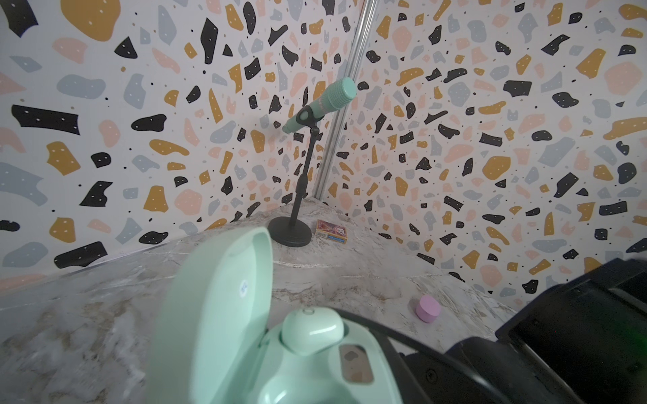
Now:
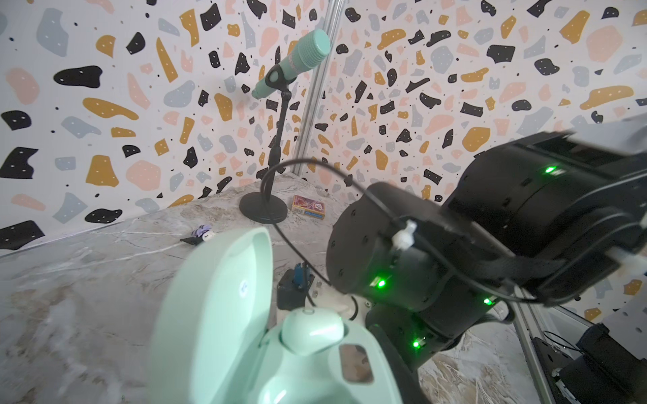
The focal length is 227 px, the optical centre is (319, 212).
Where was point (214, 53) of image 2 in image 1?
[253, 96]
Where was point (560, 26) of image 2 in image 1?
[576, 63]
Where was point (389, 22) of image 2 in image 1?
[407, 62]
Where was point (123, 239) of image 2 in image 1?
[170, 259]
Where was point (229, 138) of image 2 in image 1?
[260, 167]
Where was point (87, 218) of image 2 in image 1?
[140, 240]
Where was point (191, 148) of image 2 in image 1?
[228, 178]
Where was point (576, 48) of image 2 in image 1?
[594, 83]
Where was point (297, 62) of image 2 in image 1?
[325, 104]
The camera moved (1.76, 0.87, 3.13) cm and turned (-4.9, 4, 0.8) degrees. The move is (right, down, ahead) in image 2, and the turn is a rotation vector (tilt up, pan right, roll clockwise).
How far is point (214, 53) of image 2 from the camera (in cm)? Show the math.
In image 1: (253, 96)
Lens distortion: small, but non-square pixels can throw off triangulation
Depth by eye ≈ 42.9 cm
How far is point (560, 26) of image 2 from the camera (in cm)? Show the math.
In image 1: (576, 63)
Lens distortion: small, but non-square pixels can throw off triangulation
Depth by eye ≈ 49.1 cm
